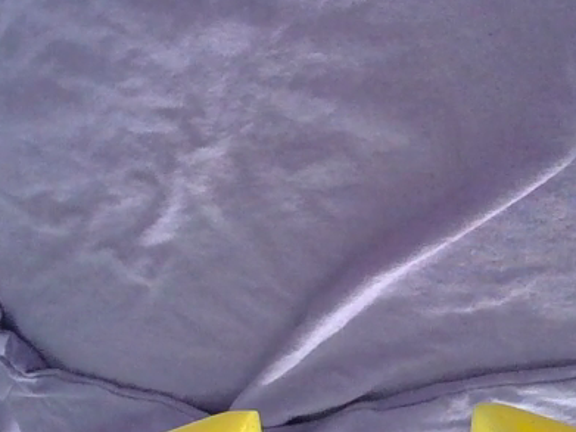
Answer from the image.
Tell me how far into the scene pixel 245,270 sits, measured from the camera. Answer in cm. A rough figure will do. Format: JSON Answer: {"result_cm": 26}
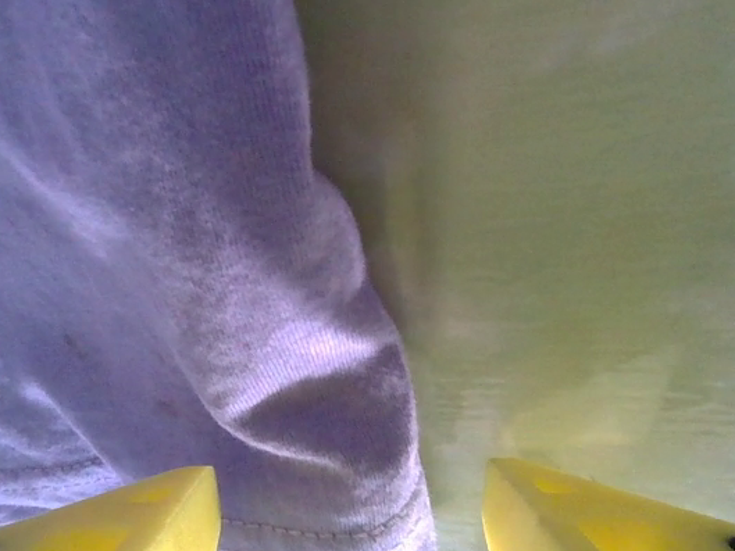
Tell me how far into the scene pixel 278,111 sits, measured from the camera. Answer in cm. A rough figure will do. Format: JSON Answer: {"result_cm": 6}
